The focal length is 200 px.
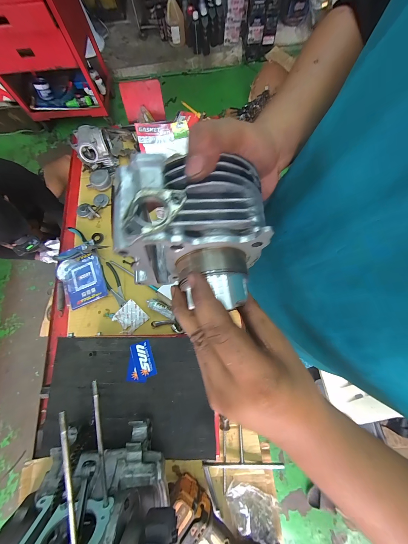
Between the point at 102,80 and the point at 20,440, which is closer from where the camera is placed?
the point at 20,440

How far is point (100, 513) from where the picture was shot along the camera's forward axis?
0.283 metres

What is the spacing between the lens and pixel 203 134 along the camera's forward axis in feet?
0.426

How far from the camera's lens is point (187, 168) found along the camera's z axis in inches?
5.53

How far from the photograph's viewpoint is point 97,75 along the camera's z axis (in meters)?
1.617

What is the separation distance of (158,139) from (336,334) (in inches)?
32.67

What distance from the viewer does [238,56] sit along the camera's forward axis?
183.8 centimetres

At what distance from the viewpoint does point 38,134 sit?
1748 millimetres

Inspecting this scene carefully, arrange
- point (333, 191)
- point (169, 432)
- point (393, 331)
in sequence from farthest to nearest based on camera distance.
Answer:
point (169, 432)
point (333, 191)
point (393, 331)

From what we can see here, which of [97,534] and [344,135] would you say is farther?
[97,534]

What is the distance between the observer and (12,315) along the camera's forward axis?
136.4 cm

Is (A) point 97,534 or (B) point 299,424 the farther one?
(A) point 97,534

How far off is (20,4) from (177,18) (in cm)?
114.2

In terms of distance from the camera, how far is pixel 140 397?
1.387 feet

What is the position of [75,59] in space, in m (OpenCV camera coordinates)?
(-0.864, -1.433, 1.366)

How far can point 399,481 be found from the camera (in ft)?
0.486

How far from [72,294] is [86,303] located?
0.057m

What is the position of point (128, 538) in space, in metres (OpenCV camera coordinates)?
(-0.098, 0.346, 0.263)

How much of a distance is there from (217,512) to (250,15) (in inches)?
116.10

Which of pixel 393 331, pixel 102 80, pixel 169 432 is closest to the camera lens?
pixel 393 331

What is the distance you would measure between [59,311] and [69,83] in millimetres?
1971

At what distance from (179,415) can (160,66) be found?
2541 mm

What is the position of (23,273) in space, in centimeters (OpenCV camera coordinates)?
(-131.0, 0.9, 146.9)
